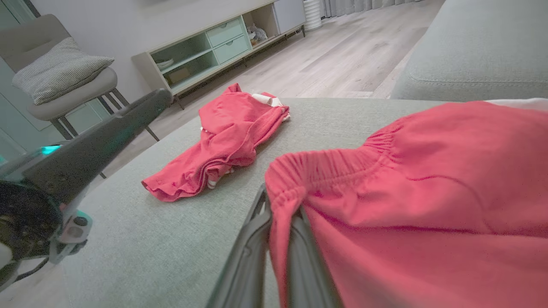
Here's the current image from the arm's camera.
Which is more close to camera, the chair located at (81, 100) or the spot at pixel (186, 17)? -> chair located at (81, 100)
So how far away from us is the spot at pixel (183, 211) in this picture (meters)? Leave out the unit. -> 0.254
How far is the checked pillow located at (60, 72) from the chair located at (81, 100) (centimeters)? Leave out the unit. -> 16.9
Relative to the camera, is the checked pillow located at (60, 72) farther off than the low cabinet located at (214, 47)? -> No.
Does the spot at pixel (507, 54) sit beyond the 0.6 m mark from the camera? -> No.
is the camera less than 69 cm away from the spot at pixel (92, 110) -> No.
